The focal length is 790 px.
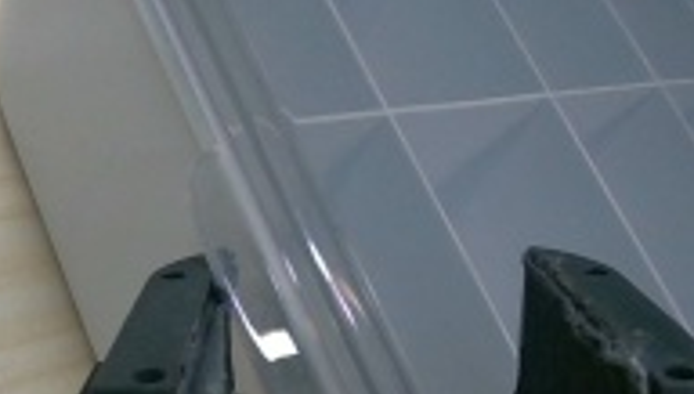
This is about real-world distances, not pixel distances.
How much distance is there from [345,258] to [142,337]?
0.032m

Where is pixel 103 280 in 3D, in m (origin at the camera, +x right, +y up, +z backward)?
(-0.048, -0.016, -0.151)

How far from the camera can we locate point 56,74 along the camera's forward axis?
0.149m

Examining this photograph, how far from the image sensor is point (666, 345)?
76 millimetres

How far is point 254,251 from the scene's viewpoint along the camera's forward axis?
0.332 ft

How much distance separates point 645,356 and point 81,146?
0.358ft

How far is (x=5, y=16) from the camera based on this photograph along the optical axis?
0.542 feet

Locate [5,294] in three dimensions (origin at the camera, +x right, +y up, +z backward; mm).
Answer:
(-72, -20, -160)

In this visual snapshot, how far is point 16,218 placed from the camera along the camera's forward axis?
17.0 centimetres

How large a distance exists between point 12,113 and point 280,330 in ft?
0.348

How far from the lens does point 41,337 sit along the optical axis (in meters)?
0.160

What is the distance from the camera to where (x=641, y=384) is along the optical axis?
0.233 ft

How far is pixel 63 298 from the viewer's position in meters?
0.167

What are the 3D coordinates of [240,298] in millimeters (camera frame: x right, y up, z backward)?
(-12, -12, -90)

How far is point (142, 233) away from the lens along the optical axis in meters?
0.131
